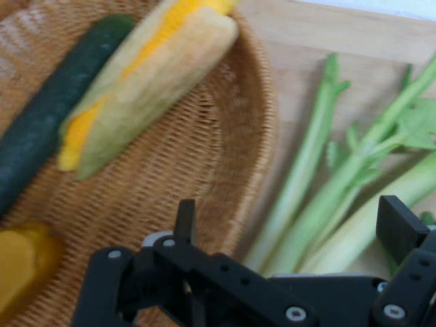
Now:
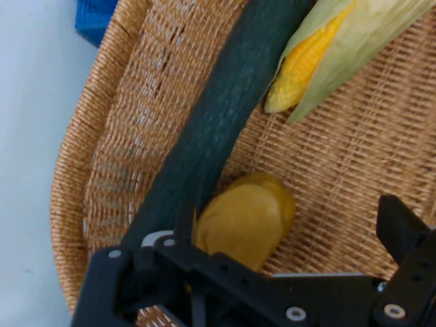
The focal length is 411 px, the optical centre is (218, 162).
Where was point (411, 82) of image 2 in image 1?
[175, 156]
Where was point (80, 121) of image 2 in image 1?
out of view
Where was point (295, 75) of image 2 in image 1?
[73, 143]
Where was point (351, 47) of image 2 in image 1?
[109, 127]
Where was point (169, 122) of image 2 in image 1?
out of view
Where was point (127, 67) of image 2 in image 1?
out of view
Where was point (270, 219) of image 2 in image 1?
[22, 263]
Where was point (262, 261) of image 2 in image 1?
[10, 300]
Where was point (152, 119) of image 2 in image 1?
out of view
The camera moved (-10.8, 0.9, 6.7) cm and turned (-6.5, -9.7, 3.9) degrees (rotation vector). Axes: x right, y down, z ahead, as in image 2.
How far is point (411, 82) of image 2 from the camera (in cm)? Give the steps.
Same point in image 1: (175, 156)
Lens distortion: small
With the camera's turn undone = (175, 156) rotated by (6.5, 9.7, -3.9) degrees = (243, 110)
Disparity in x = 243 - 411 = -168 px
Pixels from centre = 243 - 218 = 25 px
Depth = (focal length * move right - pixels from centre * move ahead) / disparity = (411 * (-10.8) - 25 * 6.7) / (-168) = (-4438.8 - 167.5) / (-168) = -4606.3 / (-168) = 27.4 cm
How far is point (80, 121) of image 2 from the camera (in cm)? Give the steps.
Same point in image 1: out of view, so can't triangulate
Depth ≈ 26.1 cm
